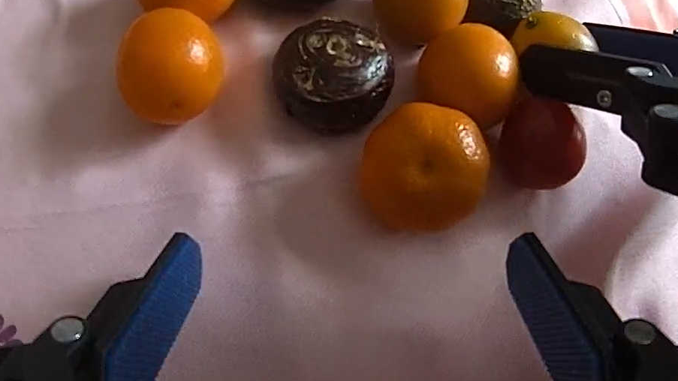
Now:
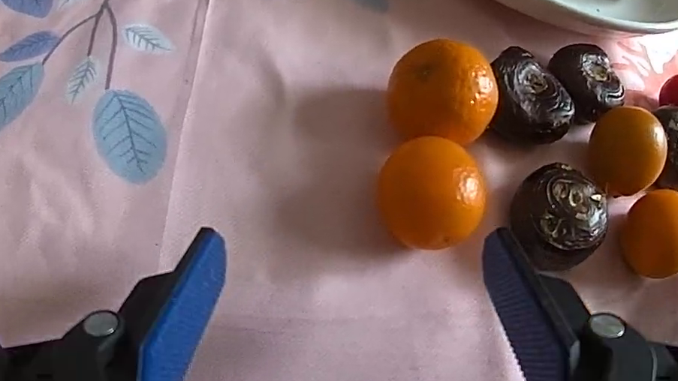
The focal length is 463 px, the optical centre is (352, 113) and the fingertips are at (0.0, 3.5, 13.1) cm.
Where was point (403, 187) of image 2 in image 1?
[130, 62]
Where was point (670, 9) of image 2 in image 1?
out of view
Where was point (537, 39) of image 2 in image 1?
out of view
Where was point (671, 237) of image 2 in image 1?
[473, 73]
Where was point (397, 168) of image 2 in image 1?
[127, 47]
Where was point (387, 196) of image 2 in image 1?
[122, 76]
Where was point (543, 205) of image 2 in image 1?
[295, 58]
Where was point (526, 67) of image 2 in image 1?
out of view
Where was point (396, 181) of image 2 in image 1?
[121, 55]
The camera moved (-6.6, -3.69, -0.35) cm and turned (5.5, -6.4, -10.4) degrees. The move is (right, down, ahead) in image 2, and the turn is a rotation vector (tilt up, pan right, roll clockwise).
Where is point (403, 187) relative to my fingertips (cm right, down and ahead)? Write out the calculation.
In image 1: (130, 62)
Lens distortion: too large to triangulate
Estimated depth ≈ 13.9 cm
Right of the camera = (x − centre x) × depth ÷ focal length = (403 − 352) × 13.9 ÷ 463 = 1.5 cm
Down from the camera = (y − centre y) × depth ÷ focal length = (187 − 113) × 13.9 ÷ 463 = 2.2 cm
Offset = (right, down, depth) − fingertips = (1.5, 2.2, 13.9) − (0.0, 3.5, 13.1) = (1.5, -1.3, 0.8) cm
Would closing now pinch that exact spot? maybe
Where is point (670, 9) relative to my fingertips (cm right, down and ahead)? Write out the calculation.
In image 1: out of view, so can't triangulate
Estimated depth ≈ 22.7 cm
Right of the camera ≈ 19.3 cm
Down from the camera ≈ -6.4 cm
Offset = (right, down, depth) − fingertips = (19.3, -6.4, 22.7) − (0.0, 3.5, 13.1) = (19.3, -9.9, 9.6) cm
Would closing now pinch that exact spot? no
